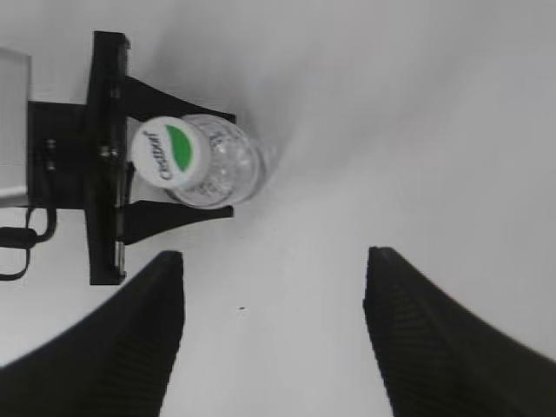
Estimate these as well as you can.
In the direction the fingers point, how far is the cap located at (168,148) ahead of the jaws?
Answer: 3.0 in
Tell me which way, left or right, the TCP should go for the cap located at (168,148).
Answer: left
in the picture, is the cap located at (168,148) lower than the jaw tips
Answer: no
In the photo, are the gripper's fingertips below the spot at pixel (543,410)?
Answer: no
